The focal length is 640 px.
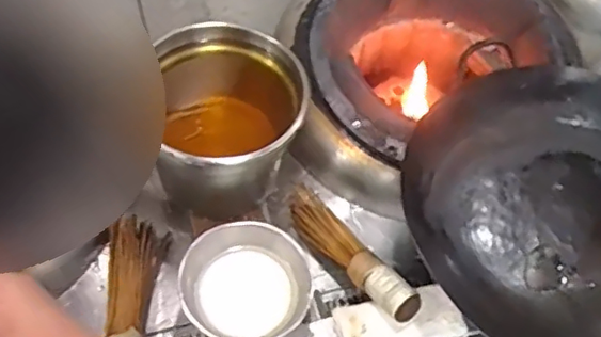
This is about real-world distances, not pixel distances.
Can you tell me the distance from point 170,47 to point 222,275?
0.329 meters

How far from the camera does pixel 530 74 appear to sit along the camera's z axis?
0.954 meters

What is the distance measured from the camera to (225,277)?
0.854 meters

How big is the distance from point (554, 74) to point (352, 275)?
1.392ft

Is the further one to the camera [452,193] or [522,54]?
[522,54]

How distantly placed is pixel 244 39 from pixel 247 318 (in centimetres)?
38.0

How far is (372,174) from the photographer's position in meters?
1.114

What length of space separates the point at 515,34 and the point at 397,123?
349 millimetres

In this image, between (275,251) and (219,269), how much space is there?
0.081 metres

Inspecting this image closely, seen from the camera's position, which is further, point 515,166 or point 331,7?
point 331,7

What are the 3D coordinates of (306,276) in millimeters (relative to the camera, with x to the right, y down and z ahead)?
(8, 142, 838)

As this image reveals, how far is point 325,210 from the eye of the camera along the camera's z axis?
978 mm

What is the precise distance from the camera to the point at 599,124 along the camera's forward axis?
97.2 centimetres

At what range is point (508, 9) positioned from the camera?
116.6 centimetres

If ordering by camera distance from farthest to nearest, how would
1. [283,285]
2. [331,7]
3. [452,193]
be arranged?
[331,7] > [452,193] > [283,285]

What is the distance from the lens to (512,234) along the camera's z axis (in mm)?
930

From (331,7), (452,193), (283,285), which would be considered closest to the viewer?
(283,285)

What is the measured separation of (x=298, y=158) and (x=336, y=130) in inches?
3.24

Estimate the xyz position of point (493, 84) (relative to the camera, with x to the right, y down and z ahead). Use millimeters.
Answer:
(284, -123, 947)

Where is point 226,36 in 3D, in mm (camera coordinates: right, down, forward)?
(-104, -185, 890)

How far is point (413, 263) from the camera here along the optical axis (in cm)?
101.2

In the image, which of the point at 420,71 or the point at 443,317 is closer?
the point at 443,317

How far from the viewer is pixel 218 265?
0.866 metres
